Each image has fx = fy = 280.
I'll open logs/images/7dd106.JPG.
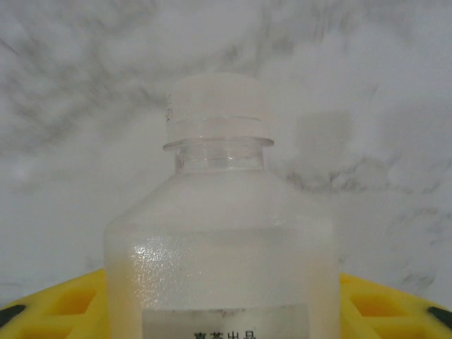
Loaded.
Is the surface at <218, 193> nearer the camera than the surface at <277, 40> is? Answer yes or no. yes
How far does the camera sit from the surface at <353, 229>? 180 mm
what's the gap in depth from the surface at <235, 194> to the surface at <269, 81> 132 mm
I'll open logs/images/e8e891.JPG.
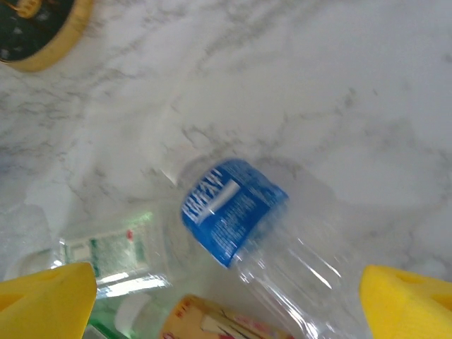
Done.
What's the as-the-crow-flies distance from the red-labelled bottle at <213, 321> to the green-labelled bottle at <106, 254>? 83 mm
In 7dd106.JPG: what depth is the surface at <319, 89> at 198 mm
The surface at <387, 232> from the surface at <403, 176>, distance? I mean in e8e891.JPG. 41 mm
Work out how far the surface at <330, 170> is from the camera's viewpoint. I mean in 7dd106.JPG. 187 mm
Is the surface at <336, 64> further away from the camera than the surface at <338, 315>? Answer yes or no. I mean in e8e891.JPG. yes
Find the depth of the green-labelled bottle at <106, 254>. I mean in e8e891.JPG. 185 mm
